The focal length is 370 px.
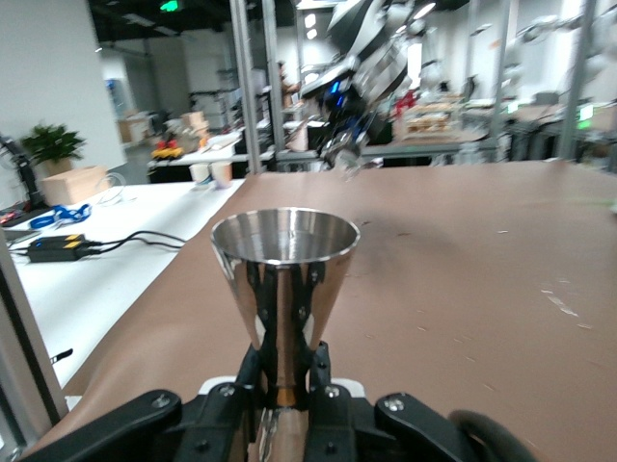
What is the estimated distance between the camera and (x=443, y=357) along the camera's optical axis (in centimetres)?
42.8

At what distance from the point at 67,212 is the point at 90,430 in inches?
45.45

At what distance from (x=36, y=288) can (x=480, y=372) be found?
741mm

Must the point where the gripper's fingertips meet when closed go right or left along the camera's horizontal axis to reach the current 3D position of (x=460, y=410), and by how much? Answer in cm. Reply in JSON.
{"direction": "right", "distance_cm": 15.4}

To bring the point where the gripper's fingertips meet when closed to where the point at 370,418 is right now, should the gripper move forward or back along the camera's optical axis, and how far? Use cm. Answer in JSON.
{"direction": "back", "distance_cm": 5.2}

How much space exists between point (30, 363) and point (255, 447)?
0.981 feet

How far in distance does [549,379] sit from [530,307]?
14.4cm

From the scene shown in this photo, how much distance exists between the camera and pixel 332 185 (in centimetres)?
124.5

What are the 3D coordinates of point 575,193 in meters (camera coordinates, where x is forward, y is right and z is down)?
(0.986, 0.702, -0.110)

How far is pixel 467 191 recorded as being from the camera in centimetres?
107.7

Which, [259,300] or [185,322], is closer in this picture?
[259,300]

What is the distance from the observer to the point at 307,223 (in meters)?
0.13

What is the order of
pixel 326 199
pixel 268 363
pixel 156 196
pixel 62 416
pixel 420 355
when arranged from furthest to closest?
pixel 156 196, pixel 326 199, pixel 420 355, pixel 62 416, pixel 268 363

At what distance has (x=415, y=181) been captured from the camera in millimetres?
1216

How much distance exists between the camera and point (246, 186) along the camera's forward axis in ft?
4.28

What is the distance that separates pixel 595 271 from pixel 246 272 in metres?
0.68

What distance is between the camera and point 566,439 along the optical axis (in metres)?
0.32

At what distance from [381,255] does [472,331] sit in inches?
10.09

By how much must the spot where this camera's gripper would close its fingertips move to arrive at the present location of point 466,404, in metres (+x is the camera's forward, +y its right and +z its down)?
(0.200, 0.162, 0.105)

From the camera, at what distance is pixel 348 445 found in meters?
0.09

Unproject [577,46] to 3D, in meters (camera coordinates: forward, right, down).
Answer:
(1.228, 0.882, -0.625)

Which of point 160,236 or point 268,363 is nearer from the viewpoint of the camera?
point 268,363

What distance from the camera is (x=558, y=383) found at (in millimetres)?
380

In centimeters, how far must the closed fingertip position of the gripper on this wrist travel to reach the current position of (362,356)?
29.7

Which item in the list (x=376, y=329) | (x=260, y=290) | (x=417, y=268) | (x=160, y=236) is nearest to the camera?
(x=260, y=290)

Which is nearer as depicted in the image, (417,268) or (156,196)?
(417,268)

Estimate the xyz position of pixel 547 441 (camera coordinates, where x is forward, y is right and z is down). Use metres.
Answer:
(0.321, 0.204, 0.179)
